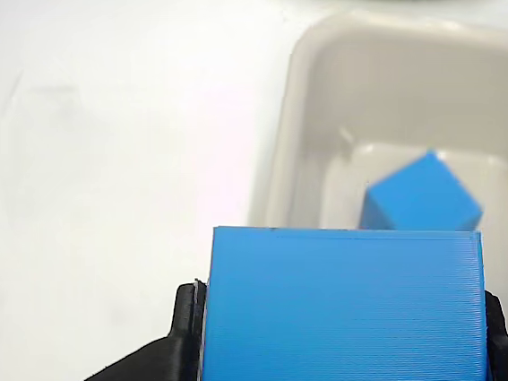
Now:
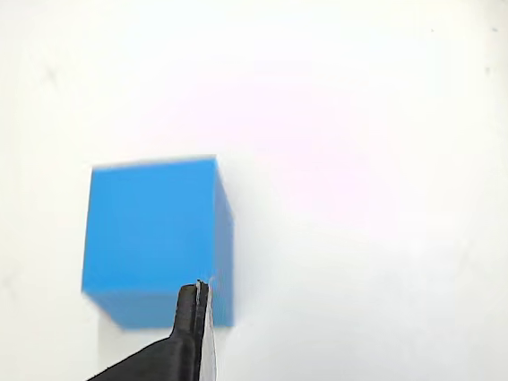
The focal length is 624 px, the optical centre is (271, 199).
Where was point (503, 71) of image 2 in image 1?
out of view
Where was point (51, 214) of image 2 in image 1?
out of view
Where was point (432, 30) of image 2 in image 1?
out of view
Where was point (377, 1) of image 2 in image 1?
out of view
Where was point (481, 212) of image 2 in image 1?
out of view
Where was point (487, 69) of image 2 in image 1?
out of view
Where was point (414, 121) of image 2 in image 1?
out of view
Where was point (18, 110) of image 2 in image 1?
out of view
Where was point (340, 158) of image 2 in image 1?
out of view
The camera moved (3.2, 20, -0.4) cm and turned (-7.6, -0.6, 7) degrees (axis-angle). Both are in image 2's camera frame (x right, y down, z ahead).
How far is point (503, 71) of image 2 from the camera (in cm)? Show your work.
Match in image 1: out of view, so can't triangulate
Estimated depth ≈ 27.9 cm
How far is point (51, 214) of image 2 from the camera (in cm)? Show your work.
Match in image 1: out of view, so can't triangulate
Estimated depth ≈ 27.1 cm
